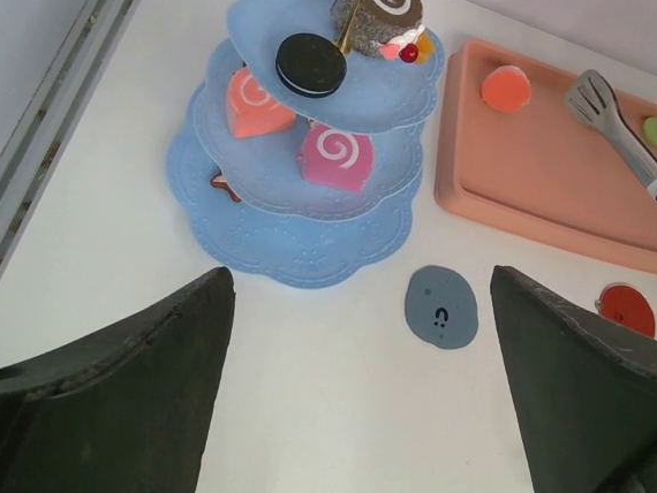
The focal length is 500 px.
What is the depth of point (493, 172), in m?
0.58
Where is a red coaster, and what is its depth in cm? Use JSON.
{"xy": [625, 308], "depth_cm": 58.7}
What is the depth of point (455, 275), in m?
0.54
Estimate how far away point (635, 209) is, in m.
0.62
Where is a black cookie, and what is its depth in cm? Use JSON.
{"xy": [312, 67], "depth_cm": 32.0}
